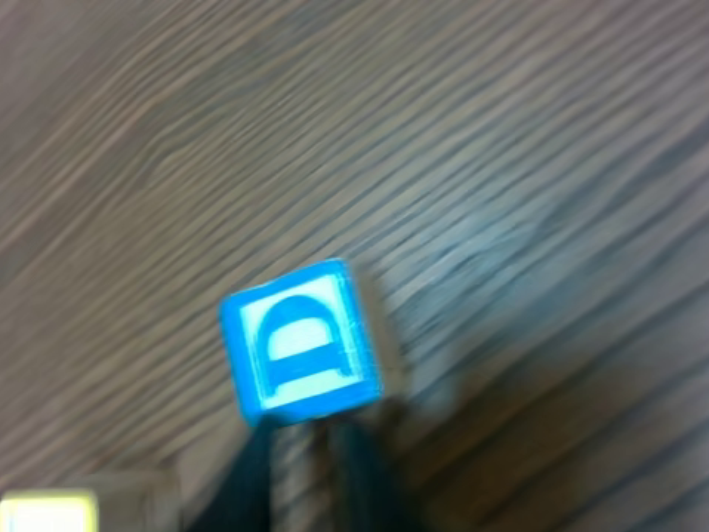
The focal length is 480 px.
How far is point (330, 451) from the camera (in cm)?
12.3
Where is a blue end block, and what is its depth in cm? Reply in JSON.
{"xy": [301, 354], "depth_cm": 10.0}
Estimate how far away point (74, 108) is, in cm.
17.6
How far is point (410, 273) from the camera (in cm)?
12.5
